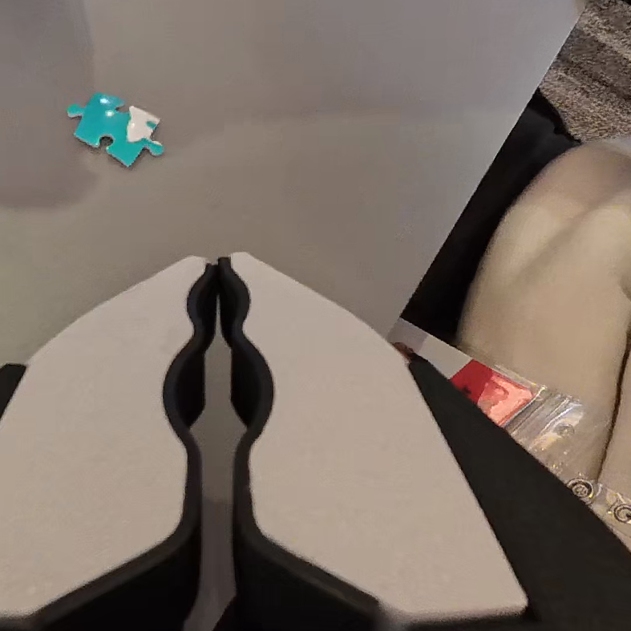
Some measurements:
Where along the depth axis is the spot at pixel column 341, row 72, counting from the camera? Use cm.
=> 30.0 cm
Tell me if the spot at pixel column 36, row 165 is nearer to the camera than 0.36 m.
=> Yes
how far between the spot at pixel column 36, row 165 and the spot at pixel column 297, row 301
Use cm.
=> 16.2 cm
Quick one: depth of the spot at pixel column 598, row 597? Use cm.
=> 7.0 cm
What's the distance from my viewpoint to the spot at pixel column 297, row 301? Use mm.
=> 111 mm
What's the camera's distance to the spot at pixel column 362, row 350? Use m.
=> 0.100 m
